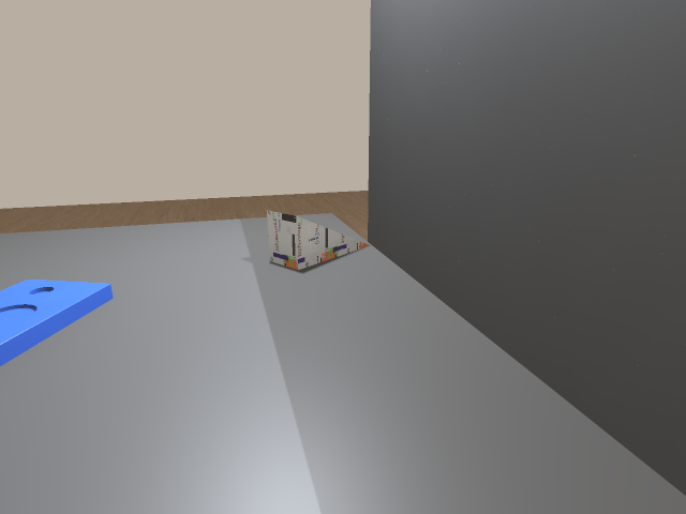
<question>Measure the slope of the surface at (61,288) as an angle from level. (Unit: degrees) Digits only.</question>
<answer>0</answer>
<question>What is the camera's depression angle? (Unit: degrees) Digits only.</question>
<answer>17</answer>
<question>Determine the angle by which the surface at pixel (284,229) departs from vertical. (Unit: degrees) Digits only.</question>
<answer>0</answer>
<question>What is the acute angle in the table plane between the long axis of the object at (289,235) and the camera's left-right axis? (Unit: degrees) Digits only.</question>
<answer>49</answer>
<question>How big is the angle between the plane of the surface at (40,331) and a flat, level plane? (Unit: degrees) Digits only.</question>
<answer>90</answer>
